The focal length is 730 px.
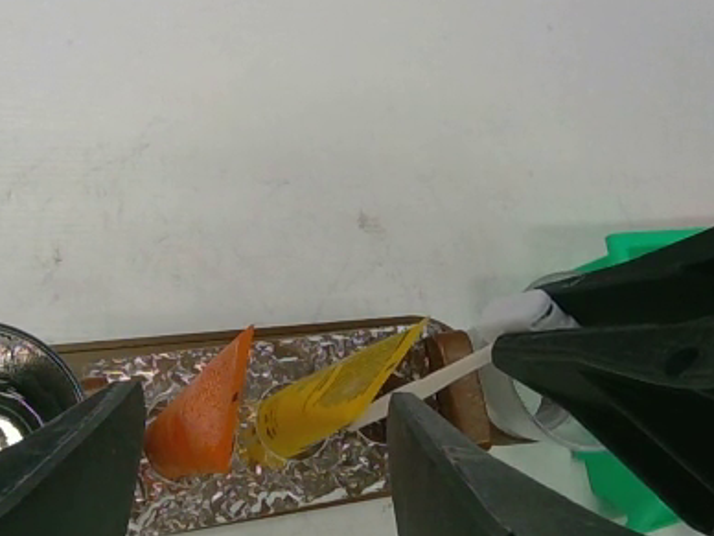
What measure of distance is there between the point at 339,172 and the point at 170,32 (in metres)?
0.138

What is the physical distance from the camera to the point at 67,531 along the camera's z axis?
0.097 m

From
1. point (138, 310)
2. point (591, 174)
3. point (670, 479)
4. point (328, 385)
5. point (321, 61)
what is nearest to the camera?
point (670, 479)

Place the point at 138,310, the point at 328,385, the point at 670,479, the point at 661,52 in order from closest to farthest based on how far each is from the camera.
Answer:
the point at 670,479 < the point at 328,385 < the point at 138,310 < the point at 661,52

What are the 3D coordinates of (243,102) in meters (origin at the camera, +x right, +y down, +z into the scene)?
(-0.073, -0.105, 0.464)

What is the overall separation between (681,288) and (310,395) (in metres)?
0.138

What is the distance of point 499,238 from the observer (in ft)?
1.686

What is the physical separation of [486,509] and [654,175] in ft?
1.838

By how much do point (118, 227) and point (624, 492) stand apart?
343mm

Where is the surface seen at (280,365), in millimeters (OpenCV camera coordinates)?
(-35, 44, 323)

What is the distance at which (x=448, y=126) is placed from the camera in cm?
52.5

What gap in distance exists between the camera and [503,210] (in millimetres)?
523

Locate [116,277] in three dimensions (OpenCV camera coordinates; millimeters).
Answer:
(-135, 5, 397)

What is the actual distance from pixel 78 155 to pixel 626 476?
1.242 feet

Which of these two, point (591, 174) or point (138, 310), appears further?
point (591, 174)

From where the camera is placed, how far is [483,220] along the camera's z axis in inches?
20.19

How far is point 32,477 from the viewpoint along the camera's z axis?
89 millimetres

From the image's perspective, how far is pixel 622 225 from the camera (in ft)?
1.850

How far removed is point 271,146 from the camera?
46.2cm

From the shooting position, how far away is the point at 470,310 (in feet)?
1.597

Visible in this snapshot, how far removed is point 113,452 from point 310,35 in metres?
0.422

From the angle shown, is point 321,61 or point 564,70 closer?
point 321,61

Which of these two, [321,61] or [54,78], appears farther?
[321,61]
